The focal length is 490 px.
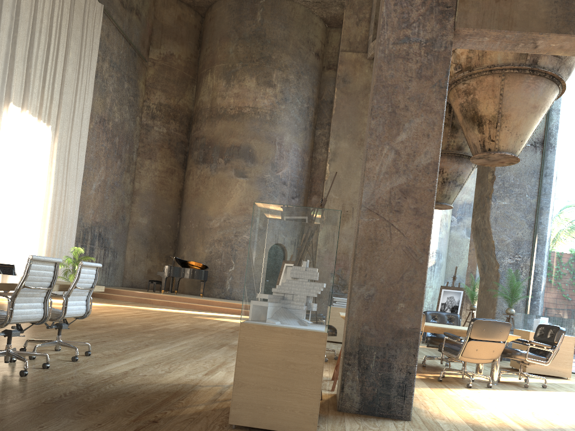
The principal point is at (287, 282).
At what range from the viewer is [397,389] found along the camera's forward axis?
4.13 meters

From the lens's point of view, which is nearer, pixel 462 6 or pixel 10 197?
pixel 462 6

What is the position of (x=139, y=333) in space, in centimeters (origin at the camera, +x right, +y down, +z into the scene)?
(-236, 82, 788)

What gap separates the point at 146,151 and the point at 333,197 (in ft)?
33.8

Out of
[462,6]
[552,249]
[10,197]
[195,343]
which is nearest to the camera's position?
[462,6]

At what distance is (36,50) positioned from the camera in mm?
11840

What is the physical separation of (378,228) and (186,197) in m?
16.1

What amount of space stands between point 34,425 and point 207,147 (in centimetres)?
1663

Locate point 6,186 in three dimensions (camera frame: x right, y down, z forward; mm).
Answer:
(-6446, -2207, 11319)

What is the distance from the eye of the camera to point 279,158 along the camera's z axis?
59.9ft

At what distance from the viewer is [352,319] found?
164 inches

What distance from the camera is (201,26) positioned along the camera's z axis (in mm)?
20006

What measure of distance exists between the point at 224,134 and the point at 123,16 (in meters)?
4.92

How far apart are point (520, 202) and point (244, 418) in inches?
357

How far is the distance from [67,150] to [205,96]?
6904 millimetres

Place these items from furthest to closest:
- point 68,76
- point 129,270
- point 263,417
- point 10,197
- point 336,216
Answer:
point 336,216 > point 129,270 > point 68,76 > point 10,197 > point 263,417

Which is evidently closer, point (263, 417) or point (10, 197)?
point (263, 417)

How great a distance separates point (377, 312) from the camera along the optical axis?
416cm

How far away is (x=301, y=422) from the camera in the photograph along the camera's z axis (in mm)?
3279

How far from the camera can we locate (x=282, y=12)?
18.1 meters

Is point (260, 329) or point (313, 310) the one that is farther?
point (313, 310)

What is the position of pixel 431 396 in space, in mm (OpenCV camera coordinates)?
(1556, 1236, 5333)

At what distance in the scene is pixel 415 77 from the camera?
418 centimetres
